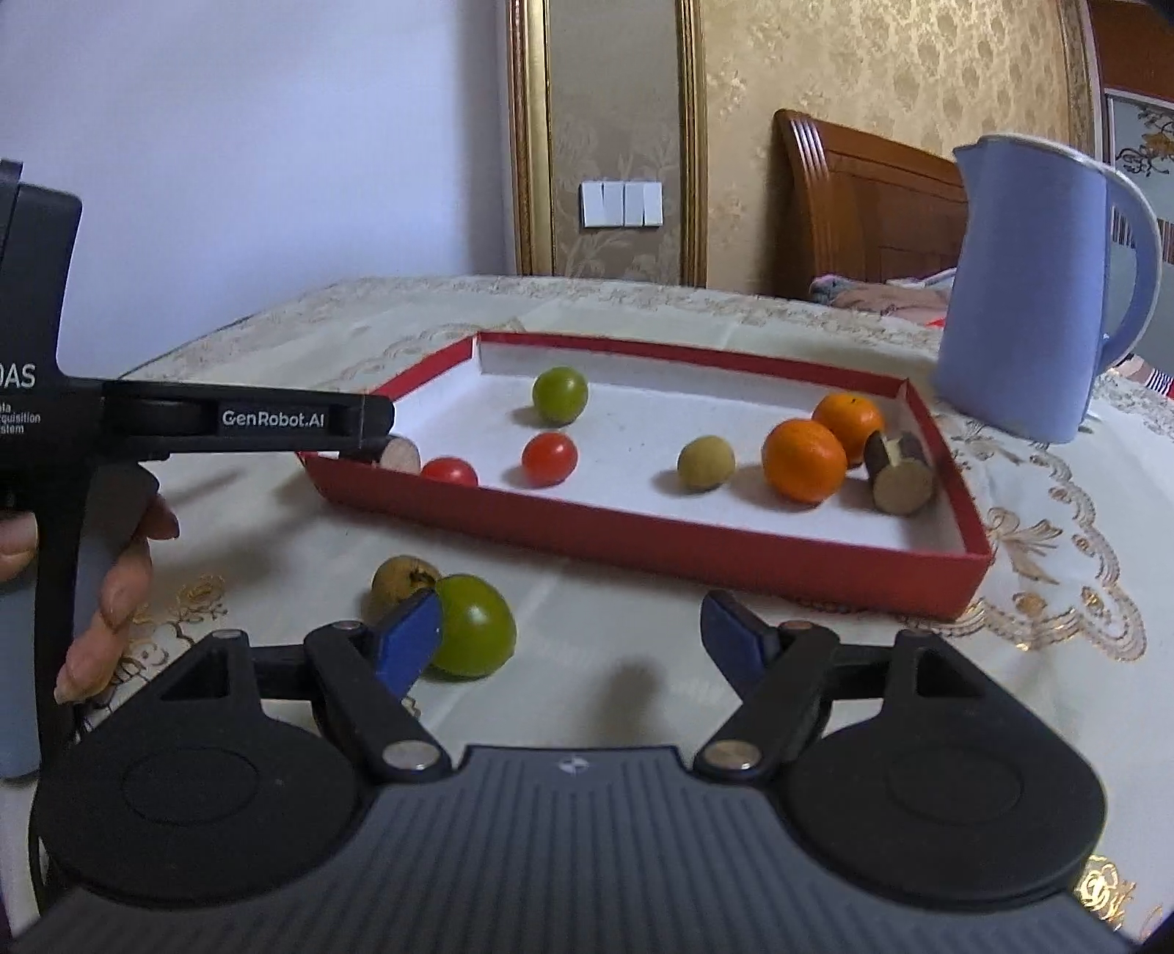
gripper aperture needed for the small yellow fruit at (705, 463) (mm)? 29 mm
Ranking the green fruit at (474, 624) and the red tray at (661, 540) by distance from the camera, which comes out farther? The red tray
Let me know the depth of the small yellow fruit at (705, 463). (in mm) 255 mm
